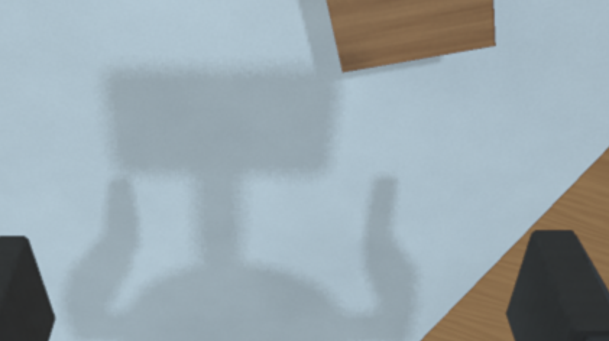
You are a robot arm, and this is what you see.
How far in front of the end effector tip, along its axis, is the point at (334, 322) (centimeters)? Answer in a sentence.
The remaining forward travel before the fingers are even with the point at (334, 322) is 9.8 cm.
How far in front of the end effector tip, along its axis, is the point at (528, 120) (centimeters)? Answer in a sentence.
The remaining forward travel before the fingers are even with the point at (528, 120) is 9.1 cm.
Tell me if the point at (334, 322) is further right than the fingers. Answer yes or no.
yes
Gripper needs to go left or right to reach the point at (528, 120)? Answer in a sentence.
With respect to the fingers, the point at (528, 120) is located on the right.
